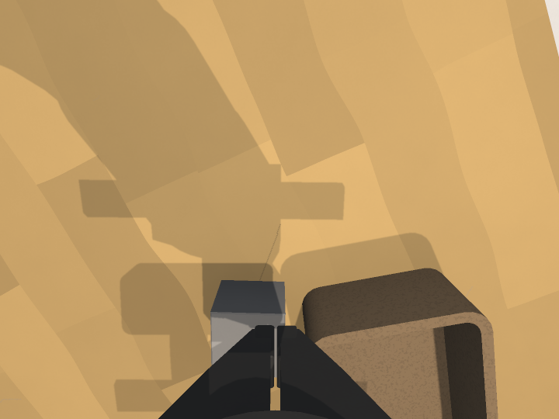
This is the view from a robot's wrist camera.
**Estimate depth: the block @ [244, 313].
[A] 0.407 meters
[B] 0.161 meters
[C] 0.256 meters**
B

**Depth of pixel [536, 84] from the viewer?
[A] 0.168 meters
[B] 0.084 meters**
A

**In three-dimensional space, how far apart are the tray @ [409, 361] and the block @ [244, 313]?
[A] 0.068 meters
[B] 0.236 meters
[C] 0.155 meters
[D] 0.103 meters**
D

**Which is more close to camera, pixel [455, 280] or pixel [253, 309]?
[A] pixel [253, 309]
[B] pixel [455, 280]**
A

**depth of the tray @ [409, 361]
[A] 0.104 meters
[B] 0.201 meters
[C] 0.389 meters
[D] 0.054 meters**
B

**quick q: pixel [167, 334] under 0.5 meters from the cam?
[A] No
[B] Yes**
B

